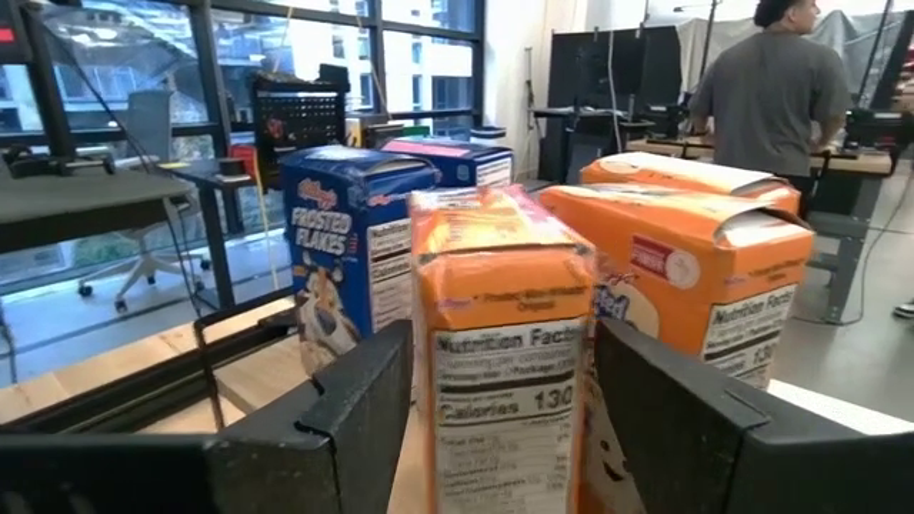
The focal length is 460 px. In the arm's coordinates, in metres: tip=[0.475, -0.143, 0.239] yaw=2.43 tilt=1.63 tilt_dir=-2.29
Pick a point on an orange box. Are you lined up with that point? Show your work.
Orange box: at (503, 263)
Going straight down, the gripper lands at: (511, 335)
Error right in the image ≈ -0.003 m
Error up in the image ≈ -0.009 m, after correcting for the viewing angle (in raw pixels, the point is above the landing spot)
Image right, in the arm's axes = (cos(yaw), sin(yaw)) = (cos(2.43), sin(2.43)) = (-0.757, 0.653)
Image up, in the arm's axes = (-sin(yaw), cos(yaw)) = (-0.653, -0.757)
Move = error right × image right + error up × image up = -0.003 × (-0.757, 0.653) + (-0.009) × (-0.653, -0.757) = (0.008, 0.005) m
Goal = tip + move = (0.475, -0.143) + (0.008, 0.005) = (0.483, -0.138) m
Length of the move = √(0.008² + 0.005²) = 0.009 m
Lined up (within 0.02 m)? 0.009 < 0.02, so yes
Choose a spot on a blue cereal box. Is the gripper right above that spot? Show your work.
Blue cereal box: at (474, 164)
Going straight down, the gripper lands at: (511, 335)
Error right in the image ≈ -0.006 m
Error up in the image ≈ 0.142 m
Image right, in the arm's axes = (cos(yaw), sin(yaw)) = (cos(2.43), sin(2.43)) = (-0.757, 0.653)
Image up, in the arm's axes = (-sin(yaw), cos(yaw)) = (-0.653, -0.757)
Move = error right × image right + error up × image up = -0.006 × (-0.757, 0.653) + 0.142 × (-0.653, -0.757) = (-0.088, -0.111) m
Goal = tip + move = (0.475, -0.143) + (-0.088, -0.111) = (0.387, -0.254) m
Length of the move = √((-0.088)² + (-0.111)²) = 0.142 m
Lined up (within 0.02 m)? 0.142 ≥ 0.02, so no
